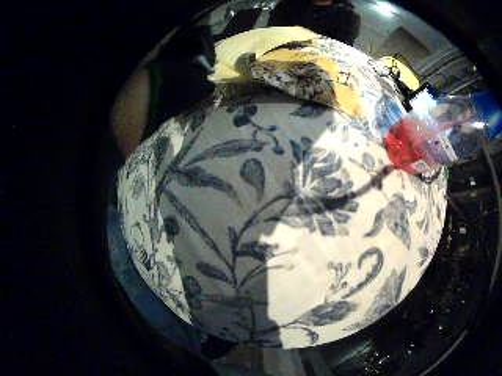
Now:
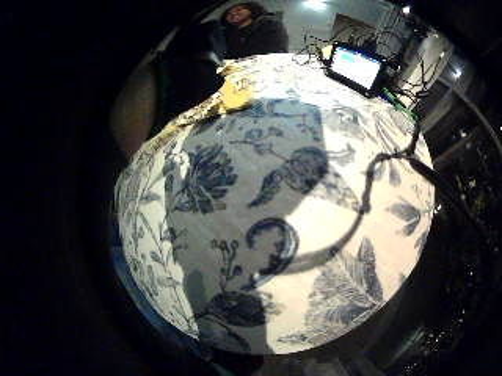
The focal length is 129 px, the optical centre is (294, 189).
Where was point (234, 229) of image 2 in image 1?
[351, 254]
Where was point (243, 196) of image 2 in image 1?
[362, 226]
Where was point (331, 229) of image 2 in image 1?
[396, 257]
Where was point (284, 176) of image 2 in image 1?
[386, 216]
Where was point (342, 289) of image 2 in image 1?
[387, 294]
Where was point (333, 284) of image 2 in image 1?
[386, 290]
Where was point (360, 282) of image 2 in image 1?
[394, 290]
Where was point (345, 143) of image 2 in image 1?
[414, 195]
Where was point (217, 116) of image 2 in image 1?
[323, 108]
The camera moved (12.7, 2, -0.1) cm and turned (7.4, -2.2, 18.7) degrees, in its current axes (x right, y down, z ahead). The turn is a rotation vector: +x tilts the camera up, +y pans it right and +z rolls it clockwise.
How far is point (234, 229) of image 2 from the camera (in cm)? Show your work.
Match in image 1: (351, 254)
Lens distortion: too large to triangulate
Depth ≈ 9.6 cm
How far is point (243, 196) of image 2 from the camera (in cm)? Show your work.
Match in image 1: (362, 226)
Lens distortion: too large to triangulate
Depth ≈ 10.7 cm
